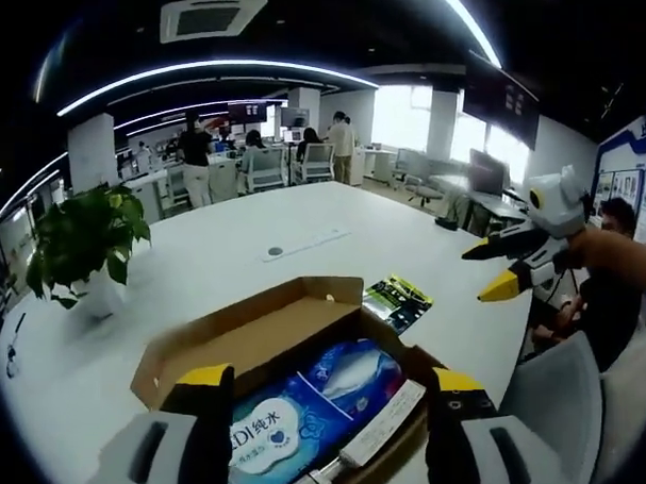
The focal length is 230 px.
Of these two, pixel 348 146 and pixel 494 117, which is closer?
pixel 494 117

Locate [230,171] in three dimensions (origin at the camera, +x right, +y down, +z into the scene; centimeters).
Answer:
(-123.1, -96.0, 272.3)

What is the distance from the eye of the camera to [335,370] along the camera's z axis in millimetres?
236

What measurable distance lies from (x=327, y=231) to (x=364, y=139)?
507.8 cm

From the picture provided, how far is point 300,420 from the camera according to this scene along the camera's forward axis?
181mm

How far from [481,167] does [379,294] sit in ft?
3.22

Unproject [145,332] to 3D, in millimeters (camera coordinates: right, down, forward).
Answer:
(-355, 163, 312)

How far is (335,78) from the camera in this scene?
4.39 metres

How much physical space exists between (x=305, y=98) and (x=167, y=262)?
595.5 centimetres

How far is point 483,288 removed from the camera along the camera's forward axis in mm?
459

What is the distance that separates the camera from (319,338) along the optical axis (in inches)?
9.93

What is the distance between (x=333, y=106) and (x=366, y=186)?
2.98m

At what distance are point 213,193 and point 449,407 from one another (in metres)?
3.06

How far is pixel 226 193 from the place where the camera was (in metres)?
2.77

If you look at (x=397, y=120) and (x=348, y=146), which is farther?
(x=397, y=120)

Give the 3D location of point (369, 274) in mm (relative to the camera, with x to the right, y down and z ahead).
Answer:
(107, 75, 501)

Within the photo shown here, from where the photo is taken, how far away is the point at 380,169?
4.59 m

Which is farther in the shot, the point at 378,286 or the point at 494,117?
the point at 494,117

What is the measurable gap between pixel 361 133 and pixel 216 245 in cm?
534.6

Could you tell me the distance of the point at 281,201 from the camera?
96.7cm

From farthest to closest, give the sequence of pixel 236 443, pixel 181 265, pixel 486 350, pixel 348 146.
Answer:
pixel 348 146 → pixel 181 265 → pixel 486 350 → pixel 236 443

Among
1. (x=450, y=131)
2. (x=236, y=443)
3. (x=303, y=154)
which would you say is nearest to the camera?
(x=236, y=443)

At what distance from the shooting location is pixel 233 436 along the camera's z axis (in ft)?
0.52
